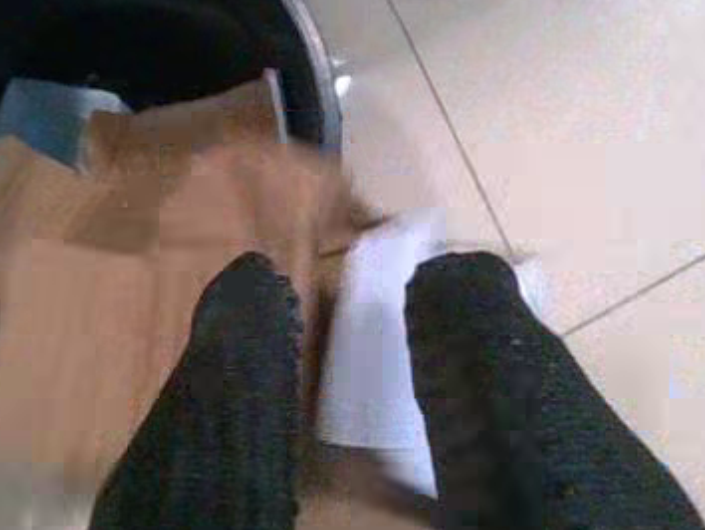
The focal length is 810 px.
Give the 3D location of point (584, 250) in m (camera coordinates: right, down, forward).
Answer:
(0.201, -0.013, 0.717)

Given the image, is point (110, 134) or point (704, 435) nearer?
point (110, 134)

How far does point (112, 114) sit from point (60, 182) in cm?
5.5

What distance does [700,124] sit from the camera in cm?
75.9

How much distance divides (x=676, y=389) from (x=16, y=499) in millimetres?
556

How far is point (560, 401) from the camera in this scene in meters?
0.070

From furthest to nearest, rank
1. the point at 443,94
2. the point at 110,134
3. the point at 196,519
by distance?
the point at 443,94, the point at 110,134, the point at 196,519

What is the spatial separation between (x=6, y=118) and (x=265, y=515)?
0.536 metres

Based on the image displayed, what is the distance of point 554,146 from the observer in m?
0.713

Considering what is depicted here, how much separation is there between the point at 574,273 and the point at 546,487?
673 mm

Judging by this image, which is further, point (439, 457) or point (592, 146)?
point (592, 146)

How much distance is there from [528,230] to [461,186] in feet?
0.236

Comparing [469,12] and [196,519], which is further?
[469,12]

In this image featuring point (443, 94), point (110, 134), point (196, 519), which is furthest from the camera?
point (443, 94)

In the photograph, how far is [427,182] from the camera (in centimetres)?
67.4

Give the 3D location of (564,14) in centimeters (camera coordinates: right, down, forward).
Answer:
(18.8, -22.2, 72.1)

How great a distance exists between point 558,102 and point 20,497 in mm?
540

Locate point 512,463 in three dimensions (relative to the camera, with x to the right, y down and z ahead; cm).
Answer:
(1.3, 1.6, 6.6)

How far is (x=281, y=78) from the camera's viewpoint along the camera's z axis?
39.9 cm

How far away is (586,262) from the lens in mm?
717

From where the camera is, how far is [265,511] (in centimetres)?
6.3

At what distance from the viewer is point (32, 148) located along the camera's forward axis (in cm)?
50.3

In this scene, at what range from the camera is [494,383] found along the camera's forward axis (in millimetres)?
73
